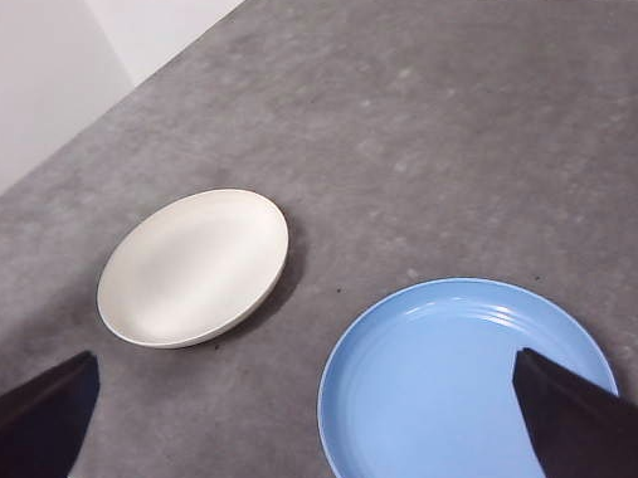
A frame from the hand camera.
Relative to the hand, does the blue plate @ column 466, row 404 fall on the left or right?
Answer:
Right.
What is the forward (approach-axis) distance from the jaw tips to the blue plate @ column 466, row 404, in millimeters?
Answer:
Something like 228 millimeters.
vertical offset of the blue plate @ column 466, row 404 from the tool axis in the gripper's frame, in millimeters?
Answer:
Shift 189 millimeters down.
